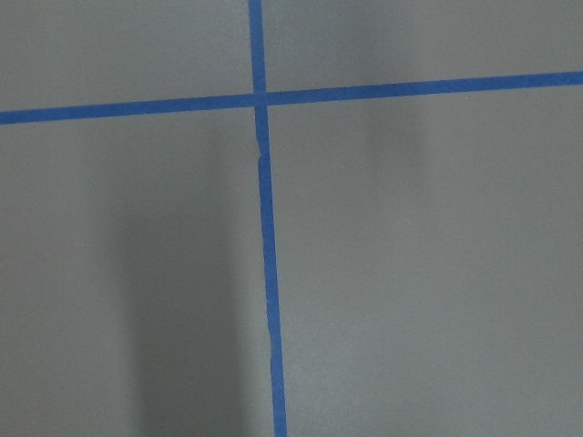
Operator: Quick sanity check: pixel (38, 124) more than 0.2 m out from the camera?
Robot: yes
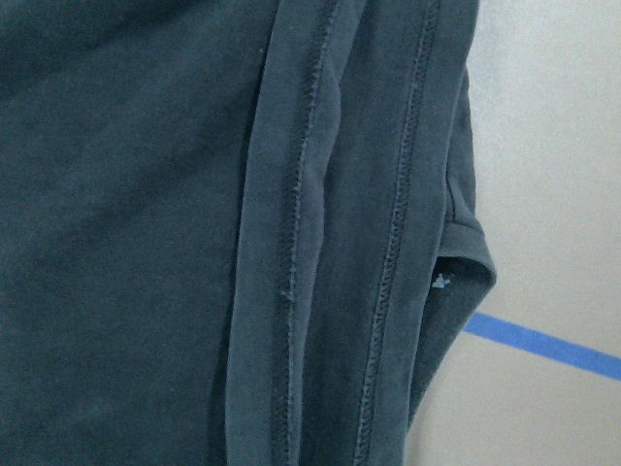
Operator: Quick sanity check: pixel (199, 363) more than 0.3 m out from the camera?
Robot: no
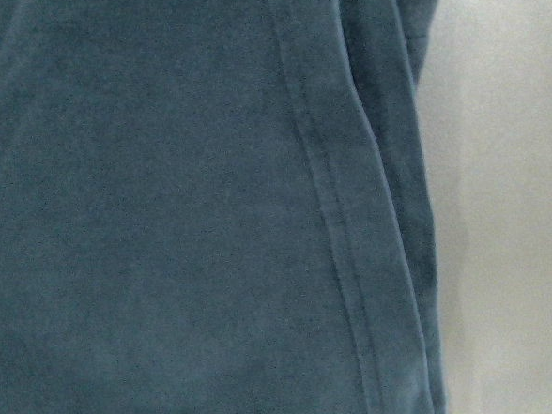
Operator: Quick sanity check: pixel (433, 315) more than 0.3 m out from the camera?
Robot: no
